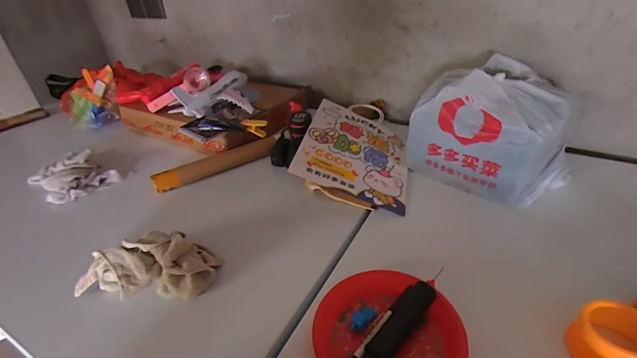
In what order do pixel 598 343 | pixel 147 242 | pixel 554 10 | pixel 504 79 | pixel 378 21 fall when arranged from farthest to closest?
pixel 378 21
pixel 554 10
pixel 504 79
pixel 147 242
pixel 598 343

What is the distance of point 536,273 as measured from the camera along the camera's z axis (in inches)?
21.59

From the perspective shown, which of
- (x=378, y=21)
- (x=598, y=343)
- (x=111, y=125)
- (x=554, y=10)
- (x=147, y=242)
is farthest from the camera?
(x=111, y=125)

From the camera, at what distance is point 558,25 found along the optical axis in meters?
0.643

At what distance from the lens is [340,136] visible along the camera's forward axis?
67.9cm

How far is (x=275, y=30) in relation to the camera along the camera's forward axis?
1004mm

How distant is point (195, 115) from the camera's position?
76.6 centimetres

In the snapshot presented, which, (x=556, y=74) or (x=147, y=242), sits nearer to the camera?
(x=147, y=242)

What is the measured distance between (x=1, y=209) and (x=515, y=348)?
3.420ft

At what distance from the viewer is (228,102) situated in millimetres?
805

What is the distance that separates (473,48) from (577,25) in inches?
6.96

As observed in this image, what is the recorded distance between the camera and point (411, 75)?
32.80 inches

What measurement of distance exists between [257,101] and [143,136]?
30.2 centimetres

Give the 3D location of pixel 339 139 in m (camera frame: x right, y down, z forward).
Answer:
(0.040, -0.076, 0.670)

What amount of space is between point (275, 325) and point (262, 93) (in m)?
0.668

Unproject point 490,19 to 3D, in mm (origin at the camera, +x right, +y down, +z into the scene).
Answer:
(344, -319, 695)

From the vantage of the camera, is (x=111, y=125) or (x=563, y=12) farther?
(x=111, y=125)

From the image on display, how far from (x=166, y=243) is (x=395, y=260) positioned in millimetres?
321

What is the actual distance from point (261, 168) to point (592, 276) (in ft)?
1.961

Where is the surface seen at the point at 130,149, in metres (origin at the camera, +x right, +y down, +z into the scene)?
(-0.480, -0.077, 0.888)

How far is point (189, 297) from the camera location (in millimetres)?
462

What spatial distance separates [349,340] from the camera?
40.6 centimetres

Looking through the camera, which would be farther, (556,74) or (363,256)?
(556,74)
